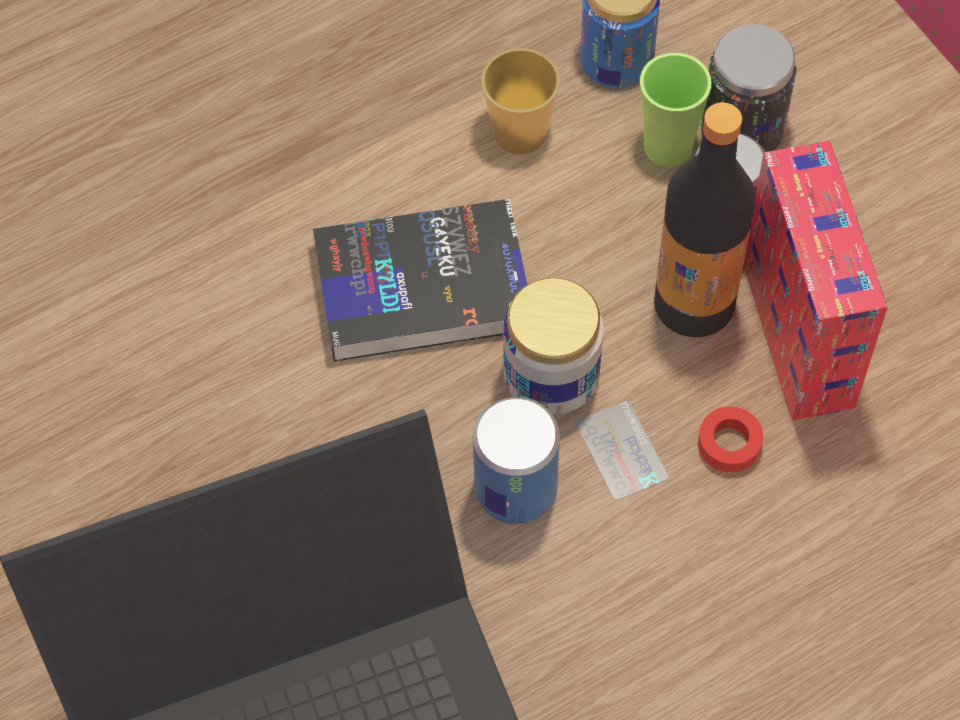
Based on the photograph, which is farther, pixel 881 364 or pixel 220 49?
pixel 220 49

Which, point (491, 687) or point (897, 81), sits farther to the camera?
point (897, 81)

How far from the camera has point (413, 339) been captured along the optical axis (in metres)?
1.940

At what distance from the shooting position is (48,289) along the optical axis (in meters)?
3.056

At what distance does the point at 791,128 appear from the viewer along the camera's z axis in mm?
2063

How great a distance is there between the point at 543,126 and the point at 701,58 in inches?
7.80

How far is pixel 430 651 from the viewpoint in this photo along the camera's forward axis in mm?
1801

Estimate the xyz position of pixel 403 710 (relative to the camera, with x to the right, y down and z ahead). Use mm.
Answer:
(-64, 295, 1777)

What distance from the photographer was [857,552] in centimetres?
185.3

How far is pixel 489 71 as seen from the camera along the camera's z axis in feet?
6.568

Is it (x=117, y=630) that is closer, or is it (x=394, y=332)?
(x=117, y=630)

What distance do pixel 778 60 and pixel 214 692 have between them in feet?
2.522

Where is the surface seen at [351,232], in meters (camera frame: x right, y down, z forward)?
(-0.121, -0.120, 1.980)

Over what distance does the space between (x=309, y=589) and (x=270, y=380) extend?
0.257 metres

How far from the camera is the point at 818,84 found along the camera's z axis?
208.8cm

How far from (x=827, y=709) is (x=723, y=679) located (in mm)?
91

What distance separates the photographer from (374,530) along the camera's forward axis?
1742mm
